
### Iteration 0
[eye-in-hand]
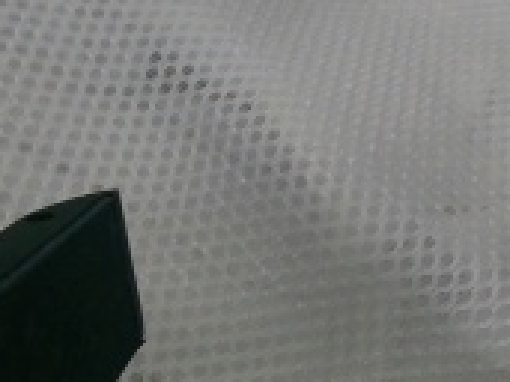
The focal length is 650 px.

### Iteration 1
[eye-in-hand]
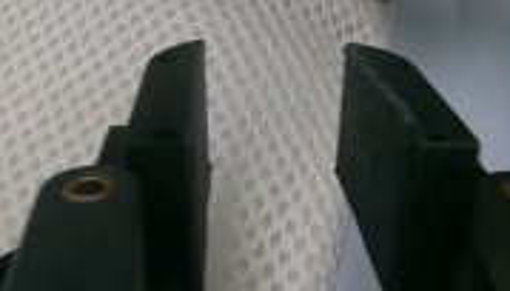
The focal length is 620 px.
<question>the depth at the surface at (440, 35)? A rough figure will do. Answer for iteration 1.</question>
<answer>Approximately 18 cm.</answer>
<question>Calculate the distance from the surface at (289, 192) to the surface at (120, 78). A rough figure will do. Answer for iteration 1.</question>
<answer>5 cm</answer>
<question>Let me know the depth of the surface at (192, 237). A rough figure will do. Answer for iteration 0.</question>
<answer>About 16 cm from the camera.</answer>
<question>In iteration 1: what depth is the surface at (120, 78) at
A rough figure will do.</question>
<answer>That's 14 cm.</answer>
